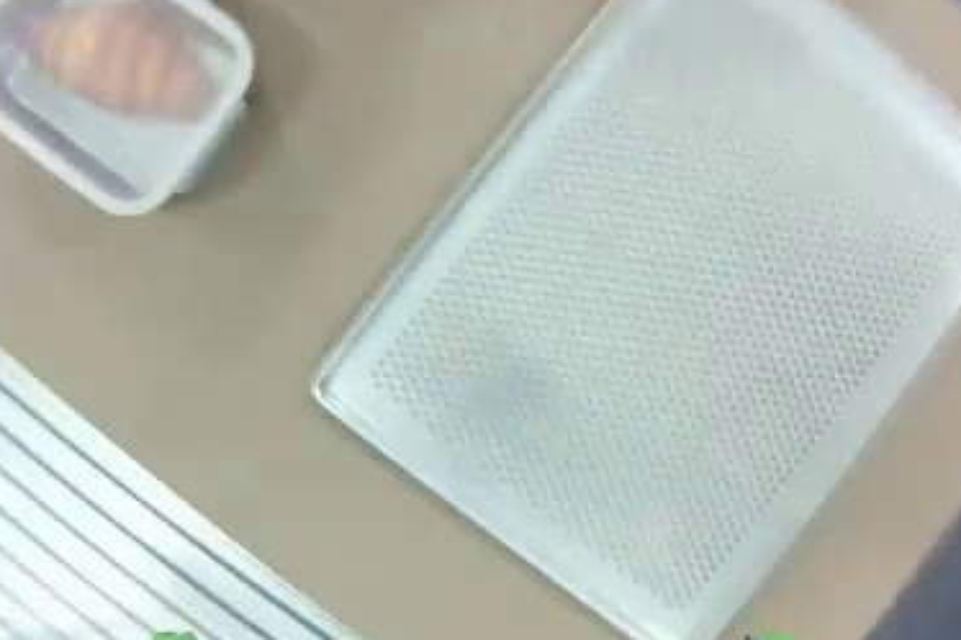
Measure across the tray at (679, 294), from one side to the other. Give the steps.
Real size ≈ 30.7 cm
Opposite edges: (499, 141), (873, 435)
Size in the image = √((873 − 499)² + (435 − 141)²) = 476 px
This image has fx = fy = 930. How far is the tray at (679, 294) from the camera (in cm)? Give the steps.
Depth = focal length × real size / size in the image = 930 × 30.7 / 476 = 60.0 cm
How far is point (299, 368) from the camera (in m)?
0.58
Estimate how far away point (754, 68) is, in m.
0.56
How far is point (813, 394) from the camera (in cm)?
57.5
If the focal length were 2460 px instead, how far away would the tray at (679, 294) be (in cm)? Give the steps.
Depth = focal length × real size / size in the image = 2460 × 30.7 / 476 = 158.7 cm
